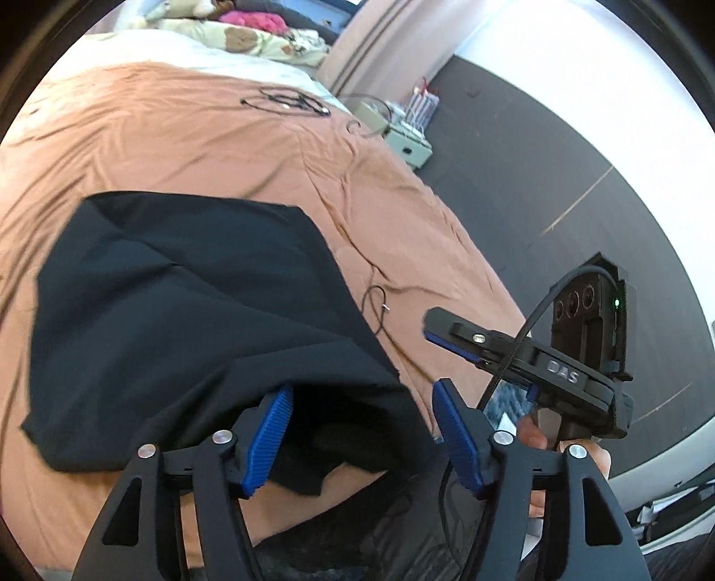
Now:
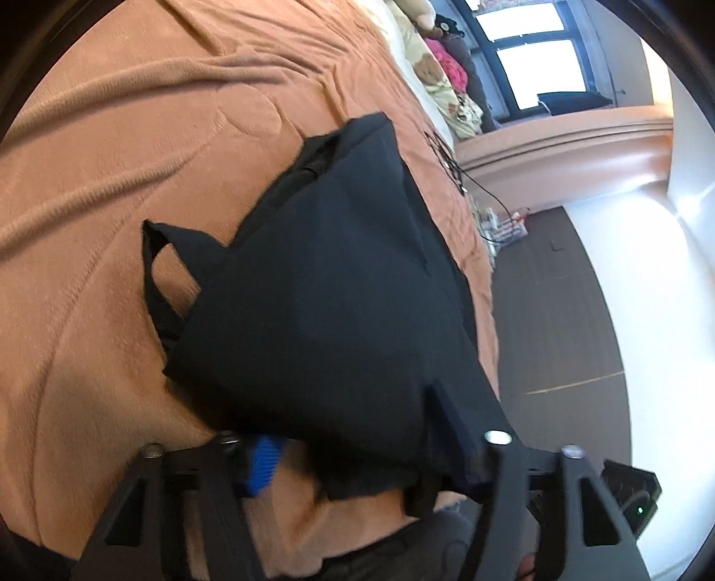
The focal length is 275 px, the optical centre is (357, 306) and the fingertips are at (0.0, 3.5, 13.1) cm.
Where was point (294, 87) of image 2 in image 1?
[55, 228]
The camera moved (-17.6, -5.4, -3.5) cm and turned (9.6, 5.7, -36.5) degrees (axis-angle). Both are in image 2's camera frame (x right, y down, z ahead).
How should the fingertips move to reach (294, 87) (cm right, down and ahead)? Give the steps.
Match in image 1: (55, 228)
Lens distortion: too large to triangulate
Depth ≈ 17.8 cm
Right of the camera ≈ -5.5 cm
Down from the camera ≈ -19.2 cm
From the fingertips = (right, down, depth) - fingertips = (-5.5, -19.2, 17.8) - (0.0, 3.5, 13.1) = (-5.5, -22.7, 4.7) cm
Between the fingers? no
